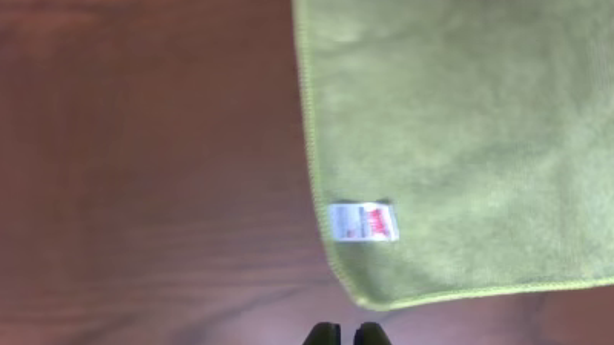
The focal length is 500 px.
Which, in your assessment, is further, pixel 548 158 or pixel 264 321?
pixel 264 321

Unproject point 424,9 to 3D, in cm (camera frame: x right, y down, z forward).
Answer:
(6.5, -9.0, 27.0)

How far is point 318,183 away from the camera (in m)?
0.283

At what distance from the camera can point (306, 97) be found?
0.282 m

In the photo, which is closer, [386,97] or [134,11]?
[386,97]

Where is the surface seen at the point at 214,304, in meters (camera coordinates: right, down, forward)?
(-0.054, 0.077, 0.295)

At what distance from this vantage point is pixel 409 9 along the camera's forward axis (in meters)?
0.272

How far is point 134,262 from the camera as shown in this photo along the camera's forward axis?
0.994 ft

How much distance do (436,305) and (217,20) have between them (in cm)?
20.4

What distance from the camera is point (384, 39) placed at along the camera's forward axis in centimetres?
27.4

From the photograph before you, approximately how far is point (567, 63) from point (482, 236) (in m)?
0.104

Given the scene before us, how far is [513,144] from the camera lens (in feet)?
0.866

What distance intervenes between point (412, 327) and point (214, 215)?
0.130 metres

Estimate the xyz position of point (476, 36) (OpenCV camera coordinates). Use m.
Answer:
(0.093, -0.075, 0.266)

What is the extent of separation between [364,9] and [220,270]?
6.69 inches

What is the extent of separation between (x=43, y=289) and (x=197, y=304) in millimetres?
97

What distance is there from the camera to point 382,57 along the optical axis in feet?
0.902

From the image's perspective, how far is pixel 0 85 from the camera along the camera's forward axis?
314 mm

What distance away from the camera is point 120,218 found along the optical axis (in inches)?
11.95

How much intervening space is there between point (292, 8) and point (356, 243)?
0.450 feet

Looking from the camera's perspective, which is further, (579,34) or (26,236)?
(26,236)
